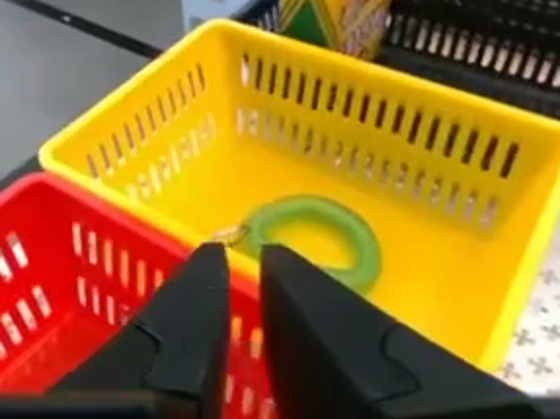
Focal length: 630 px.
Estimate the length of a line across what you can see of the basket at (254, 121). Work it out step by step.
Real span: about 15.3 cm
Edges: (131, 79), (542, 254)
Span in the image = sqrt((542 - 131)^2 + (254 - 79)^2) = 447 px
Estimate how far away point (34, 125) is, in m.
1.897
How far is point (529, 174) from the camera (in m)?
0.222
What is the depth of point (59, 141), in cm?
22.2
